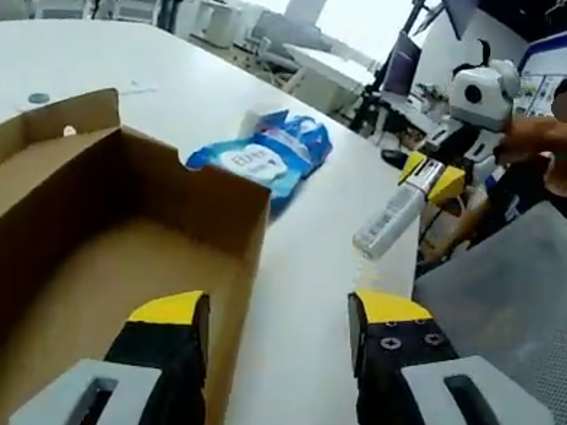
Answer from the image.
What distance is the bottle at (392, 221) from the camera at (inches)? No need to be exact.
11 inches.
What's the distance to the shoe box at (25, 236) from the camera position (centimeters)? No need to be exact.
15 centimeters.
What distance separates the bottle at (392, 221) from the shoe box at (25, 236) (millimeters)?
298 millimeters.
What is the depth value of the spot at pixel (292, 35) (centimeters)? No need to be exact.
404 centimeters.
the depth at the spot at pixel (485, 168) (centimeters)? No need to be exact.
28 centimeters.
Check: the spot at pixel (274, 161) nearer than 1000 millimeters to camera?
Yes.
